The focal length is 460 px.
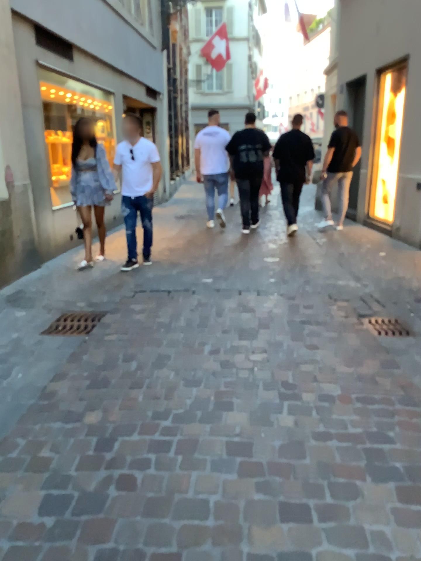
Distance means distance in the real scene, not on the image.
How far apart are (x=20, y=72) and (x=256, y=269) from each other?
3105 mm

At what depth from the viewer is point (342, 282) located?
4512 millimetres

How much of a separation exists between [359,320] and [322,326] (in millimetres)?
349

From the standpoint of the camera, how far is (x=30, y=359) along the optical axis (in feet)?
9.63

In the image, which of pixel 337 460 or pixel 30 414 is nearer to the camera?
pixel 337 460

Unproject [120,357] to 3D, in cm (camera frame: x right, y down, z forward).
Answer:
(-56, 53, 291)

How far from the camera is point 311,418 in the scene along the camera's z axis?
85.6 inches

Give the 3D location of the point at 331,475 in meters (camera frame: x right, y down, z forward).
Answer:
(0.47, 0.78, 1.79)

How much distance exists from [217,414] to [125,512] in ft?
2.31

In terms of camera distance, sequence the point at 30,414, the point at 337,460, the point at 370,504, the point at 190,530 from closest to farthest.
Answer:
the point at 190,530, the point at 370,504, the point at 337,460, the point at 30,414

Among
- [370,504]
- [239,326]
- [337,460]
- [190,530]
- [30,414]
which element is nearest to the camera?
[190,530]

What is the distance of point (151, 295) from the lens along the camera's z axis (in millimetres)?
4121

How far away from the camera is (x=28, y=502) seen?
1.69m

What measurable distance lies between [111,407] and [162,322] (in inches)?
48.2

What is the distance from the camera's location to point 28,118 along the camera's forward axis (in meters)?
4.77

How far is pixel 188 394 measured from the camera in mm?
2408

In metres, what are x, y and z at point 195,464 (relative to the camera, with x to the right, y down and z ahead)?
(-0.06, 0.77, 1.85)

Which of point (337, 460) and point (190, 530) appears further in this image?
point (337, 460)

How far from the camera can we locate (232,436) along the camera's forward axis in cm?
204

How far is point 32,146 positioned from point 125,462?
394cm

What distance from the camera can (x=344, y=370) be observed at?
8.79 ft

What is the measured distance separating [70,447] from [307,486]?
1016 mm
